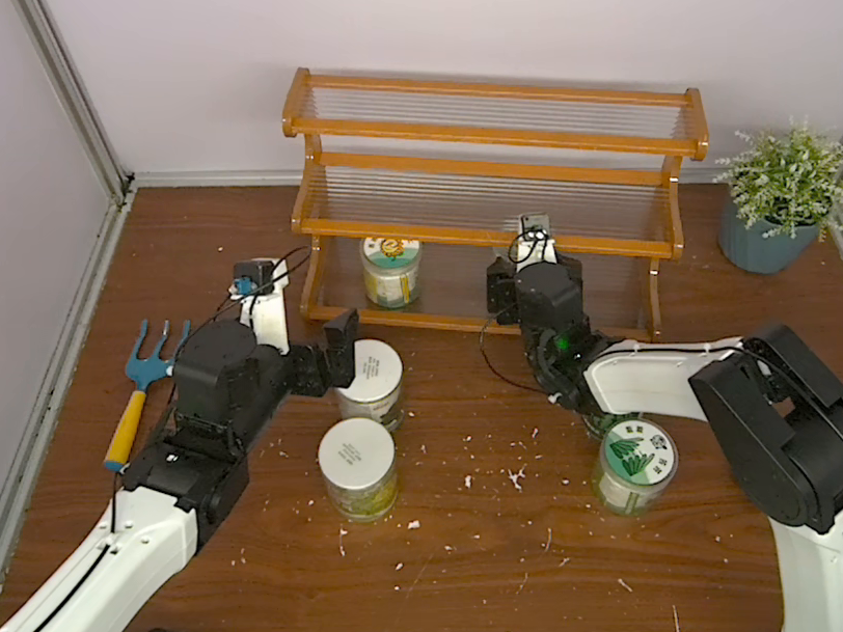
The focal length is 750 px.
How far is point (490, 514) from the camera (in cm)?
88.3
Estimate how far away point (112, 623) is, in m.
0.500
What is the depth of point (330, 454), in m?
0.834
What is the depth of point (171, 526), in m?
0.551
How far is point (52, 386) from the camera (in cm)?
105.6
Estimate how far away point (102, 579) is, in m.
0.503
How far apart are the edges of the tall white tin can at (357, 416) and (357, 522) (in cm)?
12.0
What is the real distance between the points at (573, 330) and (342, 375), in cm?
24.6
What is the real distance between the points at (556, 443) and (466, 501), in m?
0.136
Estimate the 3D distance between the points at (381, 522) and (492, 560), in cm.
13.4
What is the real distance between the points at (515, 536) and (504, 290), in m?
0.284
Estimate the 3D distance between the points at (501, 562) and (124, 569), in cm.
46.8
